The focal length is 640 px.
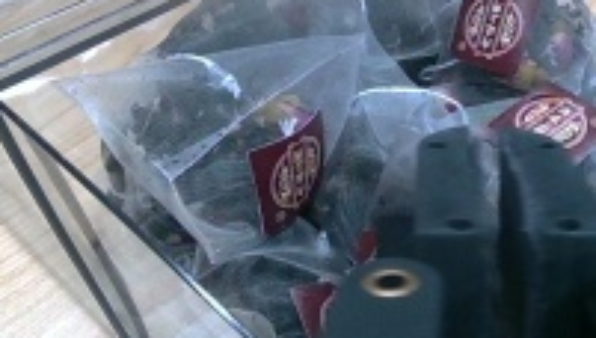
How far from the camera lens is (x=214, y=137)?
0.399 feet

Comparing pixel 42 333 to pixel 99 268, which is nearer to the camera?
pixel 99 268

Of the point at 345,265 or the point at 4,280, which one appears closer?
the point at 345,265

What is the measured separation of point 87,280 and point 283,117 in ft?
0.25

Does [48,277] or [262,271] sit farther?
[48,277]

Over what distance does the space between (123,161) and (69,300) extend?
0.11 metres

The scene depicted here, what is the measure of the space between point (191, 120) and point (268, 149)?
0.02 meters

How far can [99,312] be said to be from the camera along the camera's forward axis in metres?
0.22

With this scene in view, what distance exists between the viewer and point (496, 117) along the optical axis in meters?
0.13

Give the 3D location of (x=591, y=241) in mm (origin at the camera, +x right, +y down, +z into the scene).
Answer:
(34, 9, 71)

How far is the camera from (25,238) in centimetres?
22.3

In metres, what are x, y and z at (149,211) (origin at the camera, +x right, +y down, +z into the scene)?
(-0.030, 0.009, 0.141)

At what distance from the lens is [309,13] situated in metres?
0.15

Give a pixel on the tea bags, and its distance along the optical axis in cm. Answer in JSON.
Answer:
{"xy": [283, 158], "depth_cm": 12.3}

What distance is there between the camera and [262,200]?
12.3 cm

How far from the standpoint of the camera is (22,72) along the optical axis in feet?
0.42

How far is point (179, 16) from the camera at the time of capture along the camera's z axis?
0.475ft
